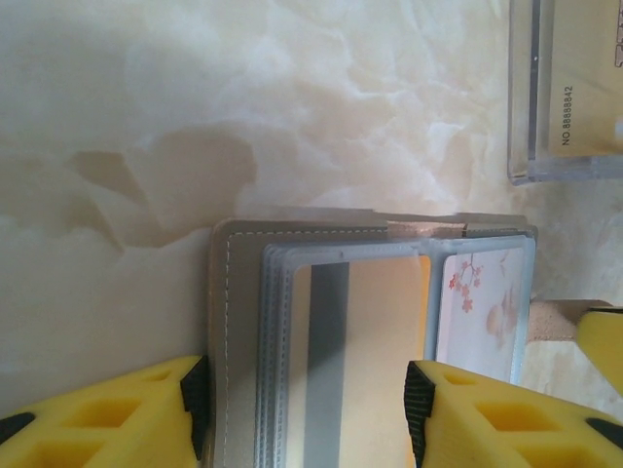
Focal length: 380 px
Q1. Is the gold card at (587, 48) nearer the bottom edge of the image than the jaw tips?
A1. no

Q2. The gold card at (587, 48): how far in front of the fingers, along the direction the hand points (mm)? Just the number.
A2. 109

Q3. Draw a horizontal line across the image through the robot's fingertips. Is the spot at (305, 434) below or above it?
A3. below

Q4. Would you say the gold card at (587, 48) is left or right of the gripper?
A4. right

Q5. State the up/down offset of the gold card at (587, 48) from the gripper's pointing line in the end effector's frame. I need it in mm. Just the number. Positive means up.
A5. 73

